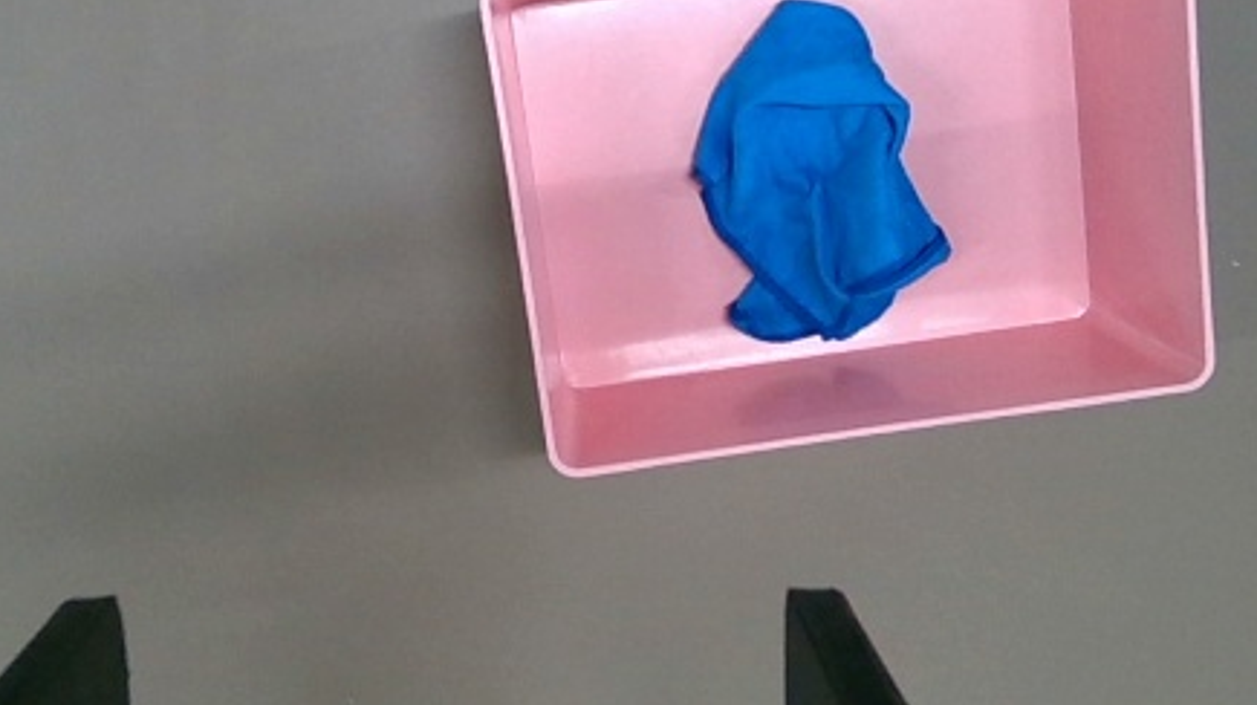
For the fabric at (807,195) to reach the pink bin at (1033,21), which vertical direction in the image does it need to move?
up

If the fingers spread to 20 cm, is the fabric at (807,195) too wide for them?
no

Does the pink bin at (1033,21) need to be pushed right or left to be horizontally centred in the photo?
left

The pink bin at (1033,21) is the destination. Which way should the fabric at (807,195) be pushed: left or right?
right

